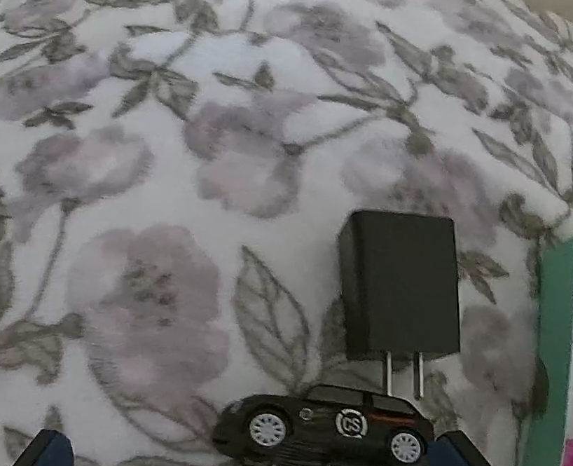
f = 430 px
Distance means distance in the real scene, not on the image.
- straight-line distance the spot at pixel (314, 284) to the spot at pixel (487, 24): 25.9cm.
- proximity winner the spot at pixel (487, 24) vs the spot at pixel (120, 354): The spot at pixel (120, 354).
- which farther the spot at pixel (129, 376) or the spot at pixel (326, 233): The spot at pixel (326, 233).
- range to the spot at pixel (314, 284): 17.1cm.
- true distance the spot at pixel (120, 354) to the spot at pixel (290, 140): 12.1cm.
